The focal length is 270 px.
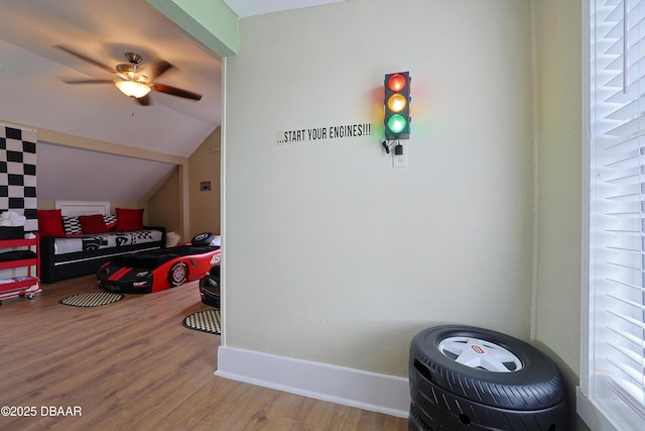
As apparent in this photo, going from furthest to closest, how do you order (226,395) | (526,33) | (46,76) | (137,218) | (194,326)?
(137,218), (46,76), (194,326), (226,395), (526,33)

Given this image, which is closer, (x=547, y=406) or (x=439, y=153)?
(x=547, y=406)

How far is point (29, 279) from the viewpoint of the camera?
3.07m

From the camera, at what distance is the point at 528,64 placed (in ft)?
3.91

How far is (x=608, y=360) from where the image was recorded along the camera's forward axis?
784 millimetres

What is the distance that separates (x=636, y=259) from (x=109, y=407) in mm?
2243

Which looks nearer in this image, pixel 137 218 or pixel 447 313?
pixel 447 313

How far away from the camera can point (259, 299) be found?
1604 mm

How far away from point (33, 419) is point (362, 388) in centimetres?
159

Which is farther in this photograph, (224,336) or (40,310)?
(40,310)

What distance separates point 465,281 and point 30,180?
4.95 metres

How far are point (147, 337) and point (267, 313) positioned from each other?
127cm

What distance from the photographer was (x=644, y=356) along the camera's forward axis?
0.71 meters

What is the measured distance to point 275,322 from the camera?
1.57 m

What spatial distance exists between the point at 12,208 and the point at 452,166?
482 cm

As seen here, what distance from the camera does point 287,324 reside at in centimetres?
155

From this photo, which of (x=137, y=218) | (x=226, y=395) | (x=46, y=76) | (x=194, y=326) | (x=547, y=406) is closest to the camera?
(x=547, y=406)

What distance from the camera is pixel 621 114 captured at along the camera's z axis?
77cm

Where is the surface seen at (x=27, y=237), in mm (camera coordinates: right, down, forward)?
(-3613, 272, 3328)

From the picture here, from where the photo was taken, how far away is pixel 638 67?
2.38 feet

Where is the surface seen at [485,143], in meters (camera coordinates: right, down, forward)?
(0.75, -0.33, 1.25)

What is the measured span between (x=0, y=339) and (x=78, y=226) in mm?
3160

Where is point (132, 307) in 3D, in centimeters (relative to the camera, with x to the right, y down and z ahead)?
(-197, 95, 282)
